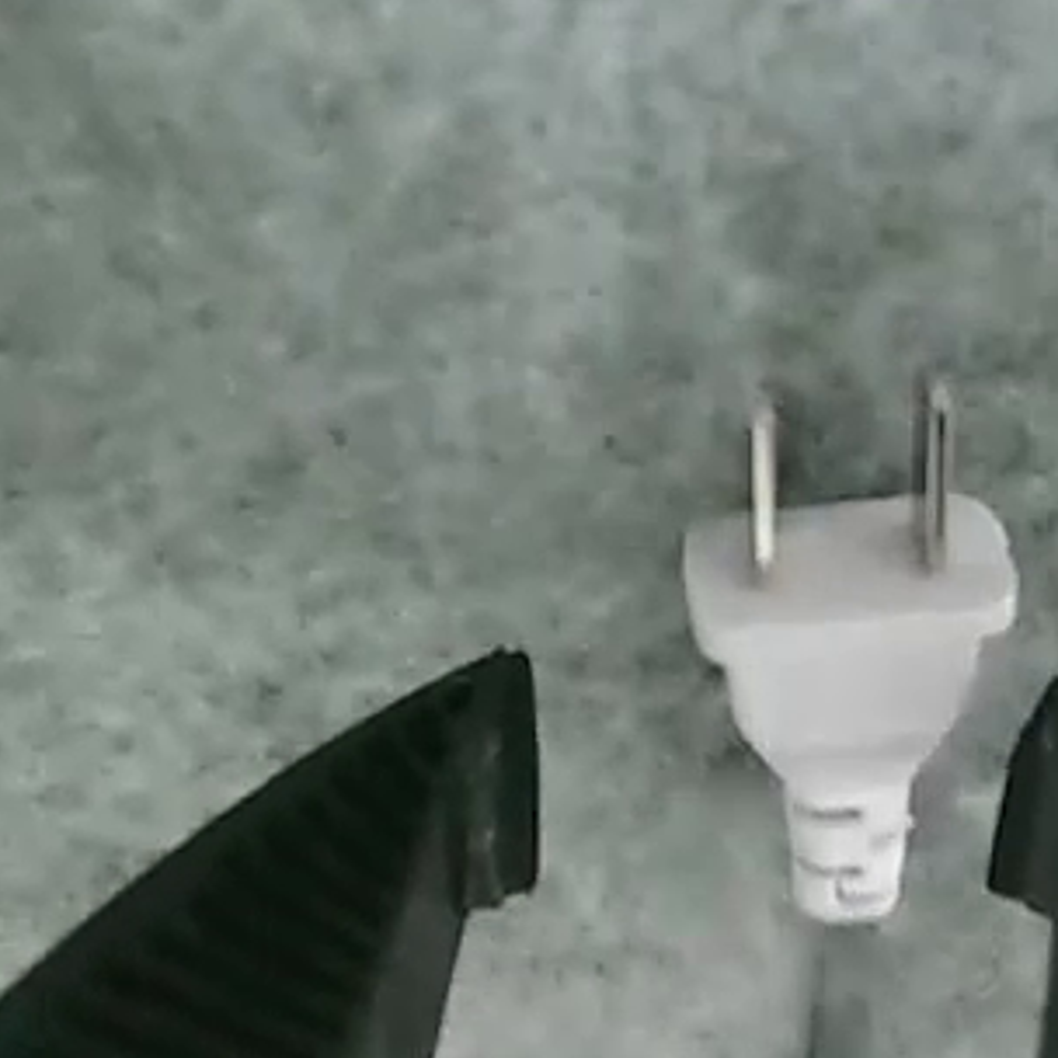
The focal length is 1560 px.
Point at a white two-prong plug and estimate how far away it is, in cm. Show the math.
Location: (847, 614)
Edges: (732, 695), (1016, 588)
Size in the image = √((1016 - 732)² + (695 - 588)²) = 303 px
True size ≈ 2.4 cm
Depth = focal length × true size / size in the image = 1560 × 2.4 / 303 = 12.4 cm
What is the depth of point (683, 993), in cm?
16.0
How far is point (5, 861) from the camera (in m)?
0.14
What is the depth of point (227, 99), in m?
0.11
